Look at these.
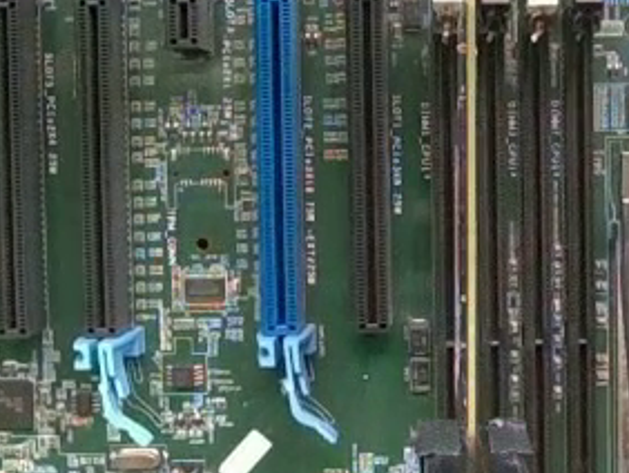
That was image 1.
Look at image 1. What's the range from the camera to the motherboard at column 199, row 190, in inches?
8.3

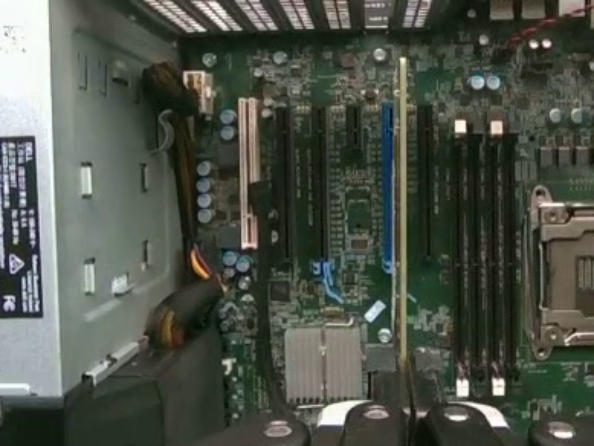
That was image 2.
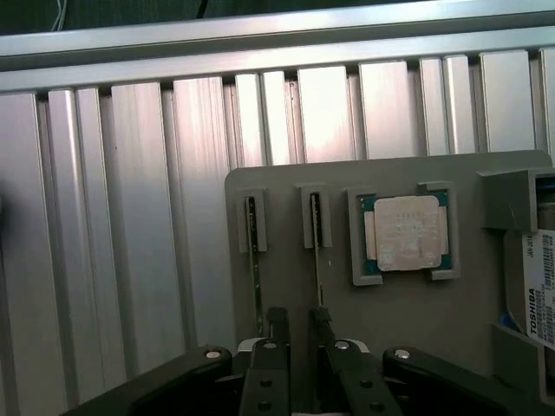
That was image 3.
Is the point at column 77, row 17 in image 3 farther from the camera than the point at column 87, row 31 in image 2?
yes

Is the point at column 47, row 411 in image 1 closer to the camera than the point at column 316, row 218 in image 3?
no

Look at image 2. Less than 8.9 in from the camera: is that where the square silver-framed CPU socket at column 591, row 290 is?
no

